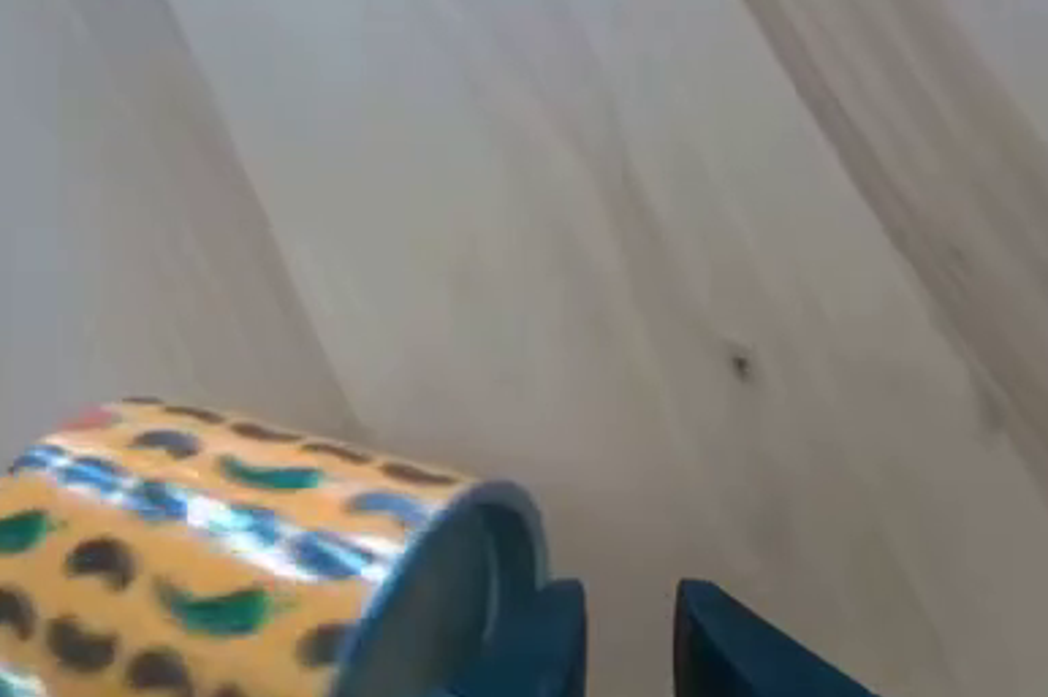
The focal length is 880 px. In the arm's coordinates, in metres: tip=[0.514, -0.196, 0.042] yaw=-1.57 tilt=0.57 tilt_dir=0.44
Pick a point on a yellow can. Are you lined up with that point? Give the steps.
Yellow can: pixel (196, 633)
Going straight down, the gripper lands at: (663, 614)
Offset right in the picture ≈ -0.039 m
Offset up in the picture ≈ -0.002 m
Picture right, in the arm's axes = (cos(yaw), sin(yaw)) = (cos(-1.57), sin(-1.57)) = (0.001, -1.000)
Picture up, in the arm's axes = (-sin(yaw), cos(yaw)) = (1.000, 0.001)
Move = offset right × picture right + offset up × picture up = -0.039 × (0.001, -1.000) + (-0.002) × (1.000, 0.001) = (-0.002, 0.039) m
New position = tip + move = (0.514, -0.196) + (-0.002, 0.039) = (0.512, -0.157) m
Distance to move = √((-0.002)² + 0.039²) = 0.039 m
Lined up (within 0.02 m)? 0.039 ≥ 0.02, so no
